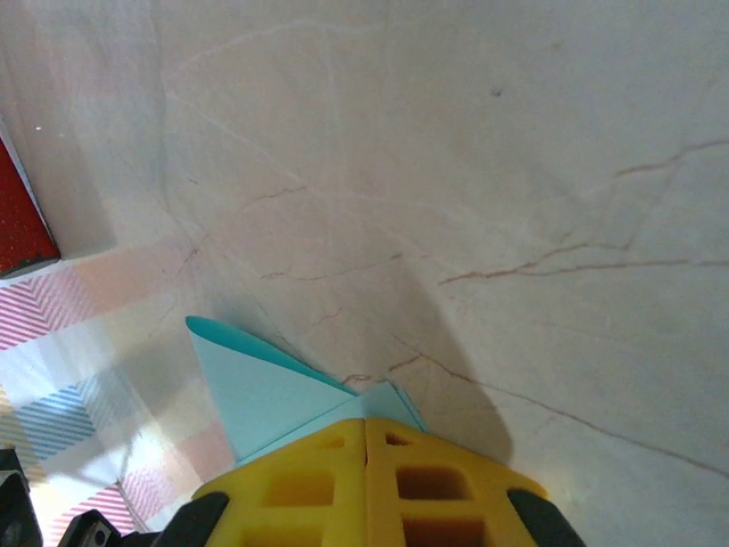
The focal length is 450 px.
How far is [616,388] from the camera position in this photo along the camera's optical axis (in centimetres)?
5.2

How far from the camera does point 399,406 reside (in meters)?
0.084

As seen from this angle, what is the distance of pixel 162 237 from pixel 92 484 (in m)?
0.737

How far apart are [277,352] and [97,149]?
4.63 inches

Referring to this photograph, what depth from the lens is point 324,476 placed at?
7.1cm

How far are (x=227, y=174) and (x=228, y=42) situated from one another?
2.8 centimetres

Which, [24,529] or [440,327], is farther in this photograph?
[24,529]

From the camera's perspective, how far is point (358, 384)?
92 millimetres

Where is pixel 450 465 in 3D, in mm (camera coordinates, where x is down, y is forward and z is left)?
(30, 70, -14)

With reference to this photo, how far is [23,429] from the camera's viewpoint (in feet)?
2.131

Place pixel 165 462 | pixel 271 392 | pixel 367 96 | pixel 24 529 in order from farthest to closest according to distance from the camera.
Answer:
pixel 165 462 > pixel 24 529 > pixel 271 392 > pixel 367 96

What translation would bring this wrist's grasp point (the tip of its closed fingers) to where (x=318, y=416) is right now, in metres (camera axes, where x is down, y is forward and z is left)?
(-0.002, 0.010, 0.011)

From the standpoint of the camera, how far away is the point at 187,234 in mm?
131

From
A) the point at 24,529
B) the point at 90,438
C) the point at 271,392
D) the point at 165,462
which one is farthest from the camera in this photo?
the point at 90,438

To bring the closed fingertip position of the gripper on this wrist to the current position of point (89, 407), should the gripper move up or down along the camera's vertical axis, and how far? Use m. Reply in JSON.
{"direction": "down", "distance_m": 0.133}

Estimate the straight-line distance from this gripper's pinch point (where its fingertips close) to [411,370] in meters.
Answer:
0.025

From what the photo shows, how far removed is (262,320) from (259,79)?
58 millimetres

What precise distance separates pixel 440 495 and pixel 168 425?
21.7cm

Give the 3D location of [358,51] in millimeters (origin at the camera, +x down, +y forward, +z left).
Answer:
(-31, 63, 0)

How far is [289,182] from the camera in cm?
8.5

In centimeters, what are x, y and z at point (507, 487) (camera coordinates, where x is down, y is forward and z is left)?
(3.0, 6.3, -2.1)

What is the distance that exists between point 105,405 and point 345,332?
43.4 centimetres

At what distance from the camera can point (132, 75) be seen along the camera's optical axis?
120 millimetres

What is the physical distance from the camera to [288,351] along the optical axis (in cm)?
10.9

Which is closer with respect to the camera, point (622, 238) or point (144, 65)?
point (622, 238)

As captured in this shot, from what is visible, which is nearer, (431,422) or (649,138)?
(649,138)

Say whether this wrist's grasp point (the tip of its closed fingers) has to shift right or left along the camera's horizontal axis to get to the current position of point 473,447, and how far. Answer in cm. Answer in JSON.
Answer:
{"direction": "right", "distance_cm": 1.7}
